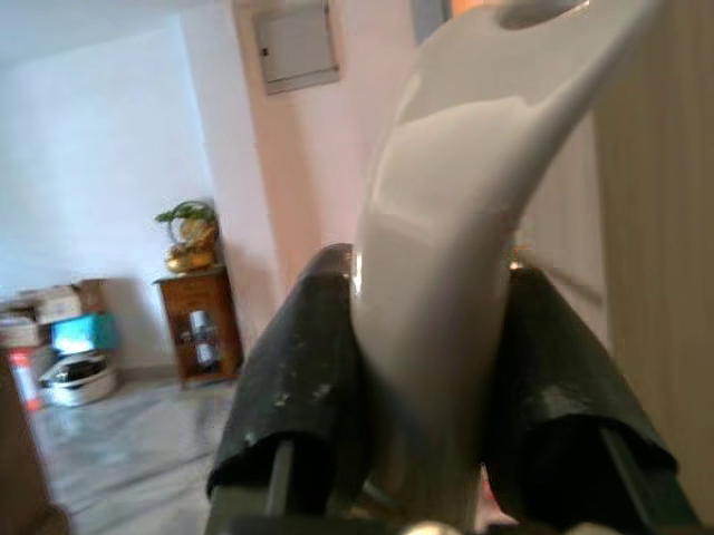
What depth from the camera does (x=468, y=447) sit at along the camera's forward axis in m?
0.07

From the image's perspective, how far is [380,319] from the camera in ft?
0.20

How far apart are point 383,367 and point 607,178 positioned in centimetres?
71.8

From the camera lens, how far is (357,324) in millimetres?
63

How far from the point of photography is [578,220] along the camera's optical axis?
0.79 m

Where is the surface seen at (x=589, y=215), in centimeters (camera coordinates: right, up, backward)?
(38.1, 7.4, -74.1)

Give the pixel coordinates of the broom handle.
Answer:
[446, 256]

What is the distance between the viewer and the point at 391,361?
0.200ft

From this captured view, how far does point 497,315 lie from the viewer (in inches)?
2.40

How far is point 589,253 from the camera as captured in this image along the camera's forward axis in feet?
2.50

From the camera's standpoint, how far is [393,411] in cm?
6.4

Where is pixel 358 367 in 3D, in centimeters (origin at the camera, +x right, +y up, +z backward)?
(0.0, -1.5, -6.3)
